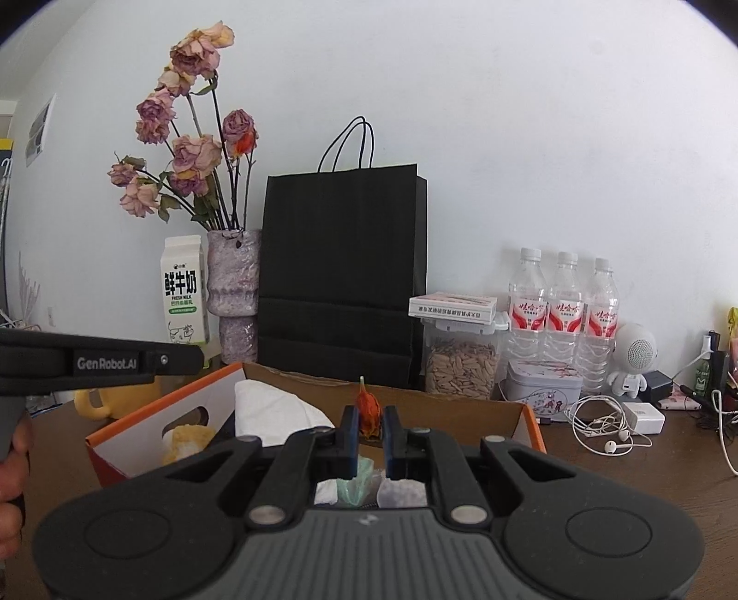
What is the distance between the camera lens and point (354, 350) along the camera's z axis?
1.643ft

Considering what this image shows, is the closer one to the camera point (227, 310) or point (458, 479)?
point (458, 479)

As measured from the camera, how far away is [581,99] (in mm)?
404

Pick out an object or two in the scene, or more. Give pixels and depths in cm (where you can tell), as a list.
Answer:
- open orange-rimmed cardboard box (152,425): 26.1 cm
- small orange-red dried bud (369,409)
- white speaker (634,358): 41.8 cm
- white folded cloth (272,409): 24.2 cm

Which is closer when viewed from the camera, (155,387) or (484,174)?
(155,387)

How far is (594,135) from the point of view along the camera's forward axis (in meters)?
0.416

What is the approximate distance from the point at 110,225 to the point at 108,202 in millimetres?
77

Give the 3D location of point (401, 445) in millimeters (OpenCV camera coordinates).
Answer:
(9, 33, 97)

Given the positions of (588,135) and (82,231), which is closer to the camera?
(588,135)

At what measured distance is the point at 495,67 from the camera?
1.432ft

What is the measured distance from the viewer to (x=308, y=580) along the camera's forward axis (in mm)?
40

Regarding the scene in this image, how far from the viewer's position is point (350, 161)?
0.545m

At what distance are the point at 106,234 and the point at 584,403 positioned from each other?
1.269m

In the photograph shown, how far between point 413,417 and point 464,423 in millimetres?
53

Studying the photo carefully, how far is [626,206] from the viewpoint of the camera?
0.427 m

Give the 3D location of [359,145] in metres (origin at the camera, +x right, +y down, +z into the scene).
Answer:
(-0.019, -0.327, 0.535)

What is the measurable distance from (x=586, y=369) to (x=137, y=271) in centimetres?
105.4

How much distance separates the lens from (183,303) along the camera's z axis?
0.526m
